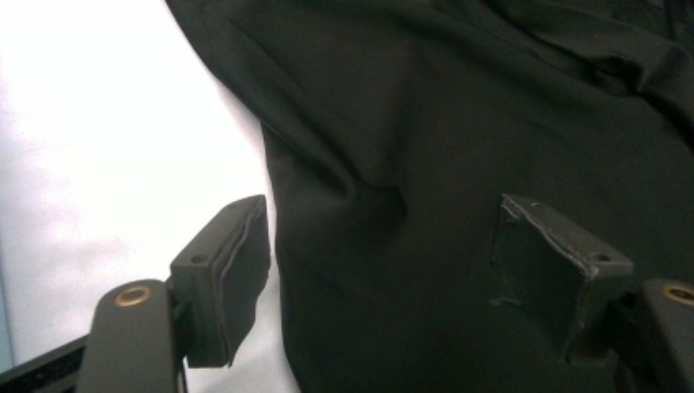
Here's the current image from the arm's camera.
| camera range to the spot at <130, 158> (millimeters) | 132 |
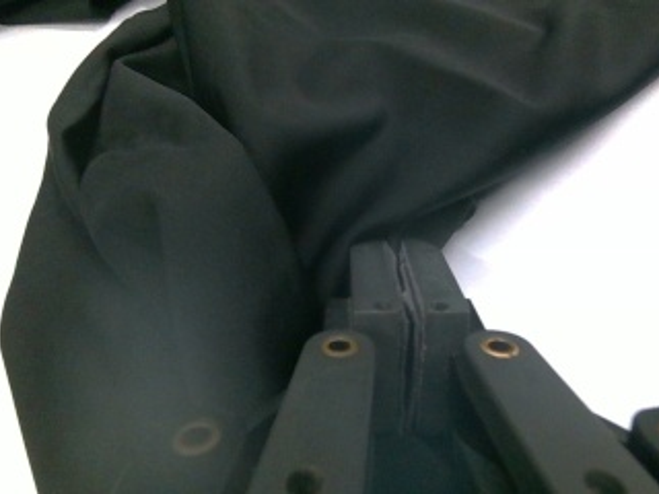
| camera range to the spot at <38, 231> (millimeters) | 113 |
